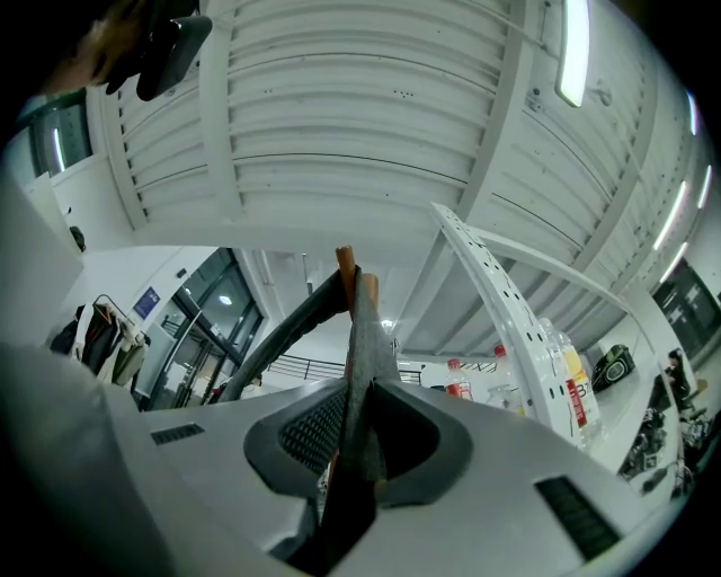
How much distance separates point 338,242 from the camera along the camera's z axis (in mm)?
1226

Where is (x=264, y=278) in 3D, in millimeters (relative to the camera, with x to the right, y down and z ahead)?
(-2756, -371, 4463)

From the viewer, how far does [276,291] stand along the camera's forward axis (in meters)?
4.834

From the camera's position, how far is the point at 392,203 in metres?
1.238

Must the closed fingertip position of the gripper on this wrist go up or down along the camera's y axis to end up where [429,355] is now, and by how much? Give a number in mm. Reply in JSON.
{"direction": "down", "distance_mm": 242}

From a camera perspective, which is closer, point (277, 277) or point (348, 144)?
point (348, 144)

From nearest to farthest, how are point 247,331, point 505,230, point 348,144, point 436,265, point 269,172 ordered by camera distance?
point 436,265, point 348,144, point 269,172, point 505,230, point 247,331

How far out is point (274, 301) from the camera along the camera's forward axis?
5.165 metres

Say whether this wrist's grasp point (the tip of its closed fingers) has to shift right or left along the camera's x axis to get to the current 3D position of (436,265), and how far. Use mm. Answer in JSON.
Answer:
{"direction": "right", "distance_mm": 213}

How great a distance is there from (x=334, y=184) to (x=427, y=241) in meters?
0.845

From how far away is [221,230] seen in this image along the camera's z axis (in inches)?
46.25

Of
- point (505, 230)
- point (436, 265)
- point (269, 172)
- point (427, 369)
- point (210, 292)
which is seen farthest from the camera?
point (427, 369)

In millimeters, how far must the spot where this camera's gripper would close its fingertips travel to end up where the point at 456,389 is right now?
352

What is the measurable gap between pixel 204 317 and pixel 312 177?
3758 mm

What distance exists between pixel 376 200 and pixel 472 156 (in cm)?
79.8

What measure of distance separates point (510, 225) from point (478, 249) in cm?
163.6

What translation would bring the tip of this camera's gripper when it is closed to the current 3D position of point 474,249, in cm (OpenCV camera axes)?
(19.1, -12.1, 13.5)

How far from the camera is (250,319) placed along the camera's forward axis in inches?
193.77

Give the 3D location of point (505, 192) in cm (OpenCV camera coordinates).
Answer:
(118.0, -81.8, 102.8)

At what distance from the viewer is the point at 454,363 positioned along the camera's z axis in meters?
0.383

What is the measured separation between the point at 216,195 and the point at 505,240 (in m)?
1.867

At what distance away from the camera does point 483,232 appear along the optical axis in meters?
0.319

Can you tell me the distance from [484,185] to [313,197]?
125.9 centimetres

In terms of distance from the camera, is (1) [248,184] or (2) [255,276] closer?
(1) [248,184]

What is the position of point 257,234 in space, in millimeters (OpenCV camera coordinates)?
(-826, -455, 1201)

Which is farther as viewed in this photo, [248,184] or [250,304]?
[250,304]

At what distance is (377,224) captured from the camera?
1.318 meters
